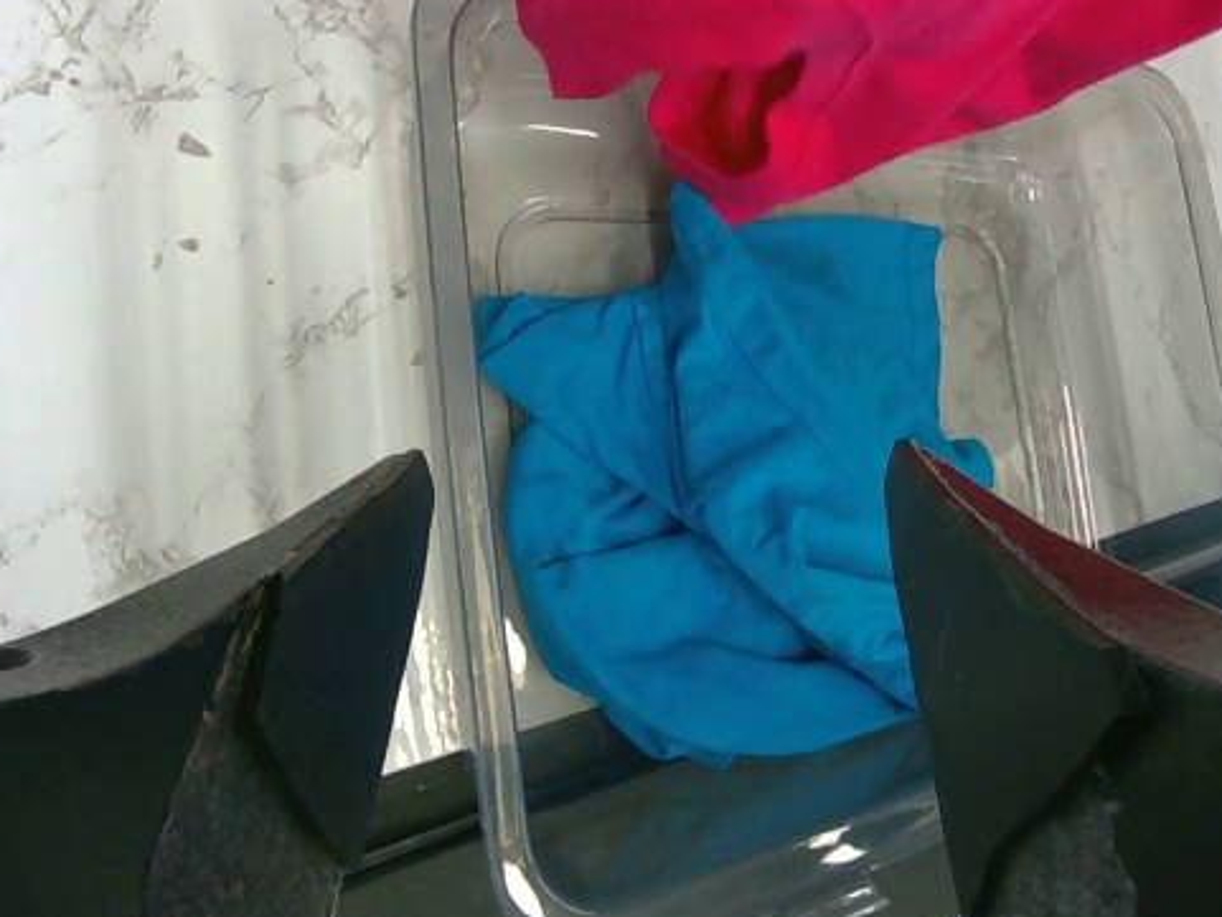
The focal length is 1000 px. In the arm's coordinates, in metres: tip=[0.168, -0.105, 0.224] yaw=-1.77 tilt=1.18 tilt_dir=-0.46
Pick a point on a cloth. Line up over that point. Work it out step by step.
Cloth: pixel (720, 410)
Going straight down, the gripper lands at: (312, 534)
Gap right in the picture: about 0.135 m
Gap up in the picture: about 0.047 m
Picture right, in the arm's axes = (cos(yaw), sin(yaw)) = (cos(-1.77), sin(-1.77)) = (-0.198, -0.980)
Picture up, in the arm's axes = (-sin(yaw), cos(yaw)) = (0.980, -0.198)
Move = gap right * picture right + gap up * picture up = 0.135 * (-0.198, -0.980) + 0.047 * (0.980, -0.198) = (0.019, -0.142) m
New position = tip + move = (0.168, -0.105) + (0.019, -0.142) = (0.187, -0.247) m
Length of the move = sqrt(0.019^2 + (-0.142)^2) = 0.143 m
Lined up before moving (within 0.02 m)? 0.143 >= 0.02, so no
